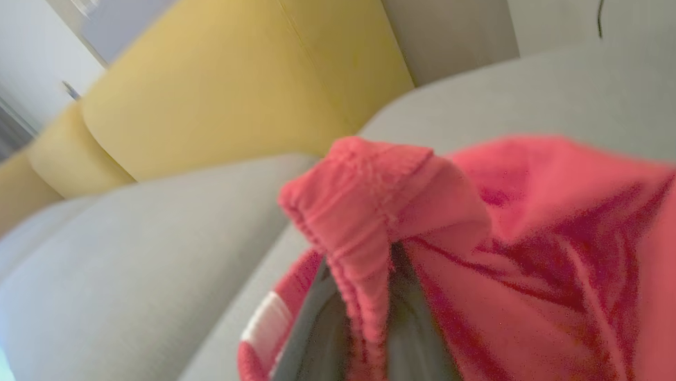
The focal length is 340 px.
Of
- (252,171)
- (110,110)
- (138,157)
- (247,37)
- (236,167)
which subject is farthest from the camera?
(138,157)

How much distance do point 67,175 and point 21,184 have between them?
1.878ft

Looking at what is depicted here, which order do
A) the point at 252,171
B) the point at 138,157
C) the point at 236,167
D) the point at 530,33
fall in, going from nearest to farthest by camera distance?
1. the point at 252,171
2. the point at 236,167
3. the point at 530,33
4. the point at 138,157

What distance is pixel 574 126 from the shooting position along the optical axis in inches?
10.57

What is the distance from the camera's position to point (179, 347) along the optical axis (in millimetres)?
416

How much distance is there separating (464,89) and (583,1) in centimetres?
61.3

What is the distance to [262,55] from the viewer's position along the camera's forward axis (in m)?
0.614

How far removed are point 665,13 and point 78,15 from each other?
1.990 meters

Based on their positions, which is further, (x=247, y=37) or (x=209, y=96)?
(x=209, y=96)

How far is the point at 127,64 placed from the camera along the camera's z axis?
910 millimetres

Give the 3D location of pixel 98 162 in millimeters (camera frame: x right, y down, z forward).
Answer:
(-956, -113, 1408)

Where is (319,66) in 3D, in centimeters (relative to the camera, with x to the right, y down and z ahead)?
(-3.1, -21.7, 60.2)

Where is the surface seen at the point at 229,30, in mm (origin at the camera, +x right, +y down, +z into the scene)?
(-191, -283, 616)

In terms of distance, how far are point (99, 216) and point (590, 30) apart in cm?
139.0

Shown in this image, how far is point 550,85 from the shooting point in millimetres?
338

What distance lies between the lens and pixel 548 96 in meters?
0.324

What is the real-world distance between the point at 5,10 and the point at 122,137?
1.133m

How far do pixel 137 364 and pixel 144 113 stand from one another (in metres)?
0.773

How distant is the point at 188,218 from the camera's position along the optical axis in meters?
0.614

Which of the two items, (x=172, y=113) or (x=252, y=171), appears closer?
(x=252, y=171)

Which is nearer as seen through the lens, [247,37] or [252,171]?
[247,37]

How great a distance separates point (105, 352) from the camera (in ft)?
1.389

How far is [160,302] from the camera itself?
45.6cm
